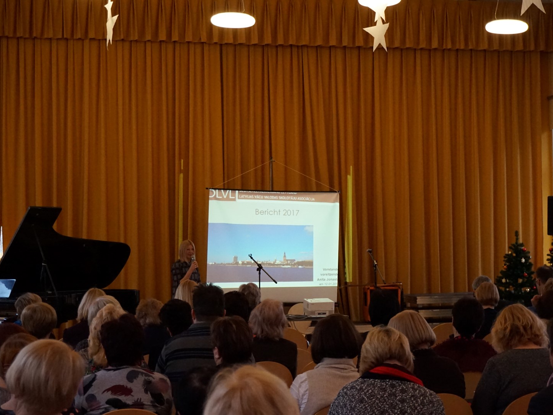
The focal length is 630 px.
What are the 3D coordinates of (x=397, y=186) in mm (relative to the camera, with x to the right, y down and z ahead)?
(1838, -324, 9507)

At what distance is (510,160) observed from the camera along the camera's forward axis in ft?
32.4

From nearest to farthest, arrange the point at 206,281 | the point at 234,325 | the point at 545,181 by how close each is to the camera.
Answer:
the point at 234,325, the point at 206,281, the point at 545,181

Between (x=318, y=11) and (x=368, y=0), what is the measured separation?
14.2ft

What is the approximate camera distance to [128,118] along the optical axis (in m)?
8.88

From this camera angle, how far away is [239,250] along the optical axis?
27.3 feet

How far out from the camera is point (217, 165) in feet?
29.6

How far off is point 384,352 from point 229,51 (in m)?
7.38

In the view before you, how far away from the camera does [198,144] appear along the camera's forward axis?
900 centimetres

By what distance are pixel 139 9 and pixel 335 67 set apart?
2.96 meters

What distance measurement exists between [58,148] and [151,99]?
1.46 meters

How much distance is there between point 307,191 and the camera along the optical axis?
858cm

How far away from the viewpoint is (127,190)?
28.9ft

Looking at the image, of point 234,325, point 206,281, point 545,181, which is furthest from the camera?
point 545,181

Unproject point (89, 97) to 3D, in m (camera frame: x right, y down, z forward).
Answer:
(-2.63, -1.55, 8.80)

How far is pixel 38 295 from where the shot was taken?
5.35 metres

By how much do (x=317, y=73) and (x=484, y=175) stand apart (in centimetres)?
304

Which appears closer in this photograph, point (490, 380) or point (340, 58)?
point (490, 380)

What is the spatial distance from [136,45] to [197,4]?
1.04 meters

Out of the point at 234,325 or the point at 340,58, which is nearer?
the point at 234,325

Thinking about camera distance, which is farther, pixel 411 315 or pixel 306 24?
pixel 306 24

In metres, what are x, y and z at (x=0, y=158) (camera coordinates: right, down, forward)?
(-3.82, -0.67, 8.68)

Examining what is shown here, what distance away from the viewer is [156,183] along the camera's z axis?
29.4 ft
